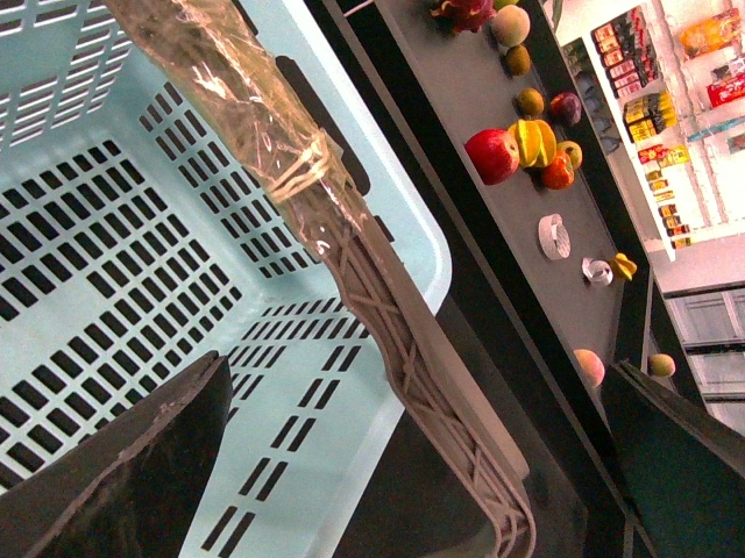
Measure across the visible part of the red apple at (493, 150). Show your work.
Physical size ≈ 9.4 cm
Edges: (483, 130), (507, 178)
Apparent size = √((507 - 483)² + (178 - 130)²) = 54 px
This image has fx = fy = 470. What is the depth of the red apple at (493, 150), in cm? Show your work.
Distance = focal length · physical size / apparent size = 470 · 9.4 / 54 = 81.8 cm
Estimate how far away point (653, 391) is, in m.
0.091
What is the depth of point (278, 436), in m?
0.280
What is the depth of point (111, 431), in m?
0.071
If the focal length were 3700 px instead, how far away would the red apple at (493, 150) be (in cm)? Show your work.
Distance = focal length · physical size / apparent size = 3700 · 9.4 / 54 = 644.1 cm
